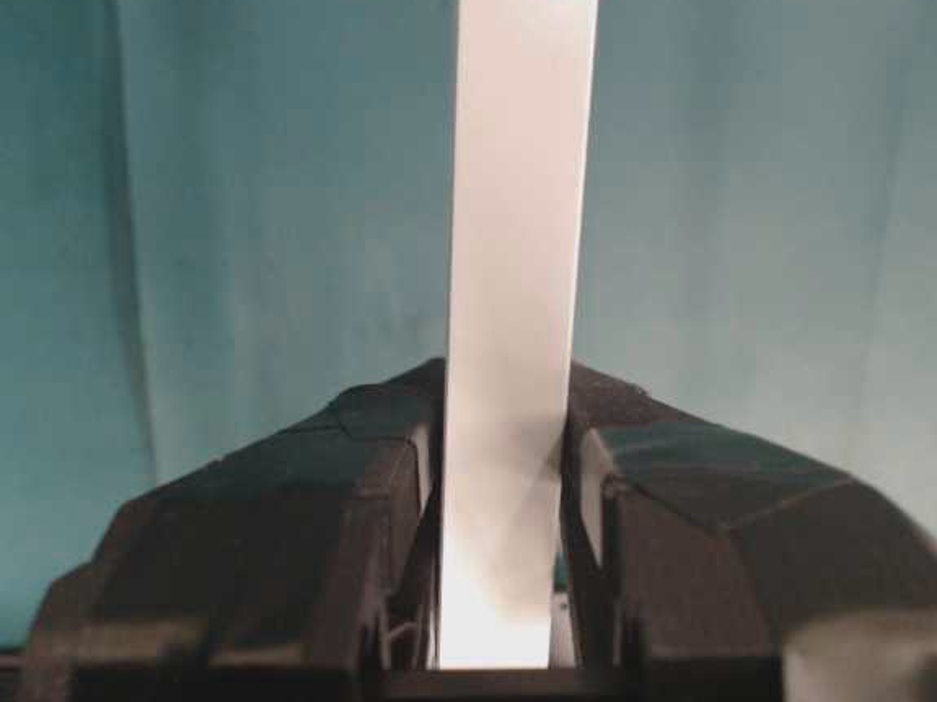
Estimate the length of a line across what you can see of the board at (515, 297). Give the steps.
True size ≈ 1.5 cm
Endpoints: (450, 295), (575, 299)
Size in the image = √((575 − 450)² + (299 − 295)²) = 125 px
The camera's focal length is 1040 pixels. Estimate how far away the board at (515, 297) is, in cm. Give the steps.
Depth = focal length × true size / size in the image = 1040 × 1.5 / 125 = 12.5 cm
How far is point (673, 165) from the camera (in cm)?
45.8
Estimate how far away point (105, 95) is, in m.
0.438
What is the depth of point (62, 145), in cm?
44.4
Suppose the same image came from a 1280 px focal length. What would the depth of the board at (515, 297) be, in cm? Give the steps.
Depth = focal length × true size / size in the image = 1280 × 1.5 / 125 = 15.4 cm
